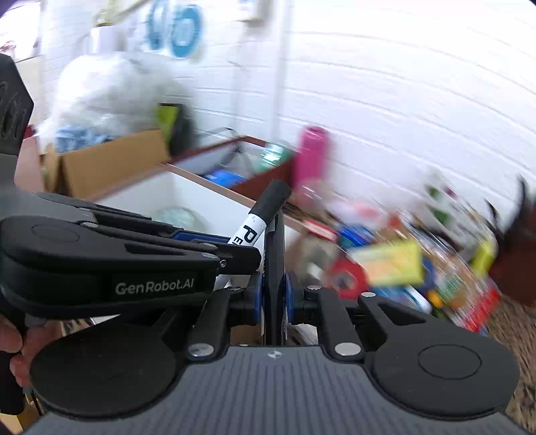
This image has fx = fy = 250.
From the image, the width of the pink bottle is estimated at 70 mm.
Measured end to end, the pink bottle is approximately 194 mm.
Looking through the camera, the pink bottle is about 564 mm away.
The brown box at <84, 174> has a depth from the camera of 524 mm.
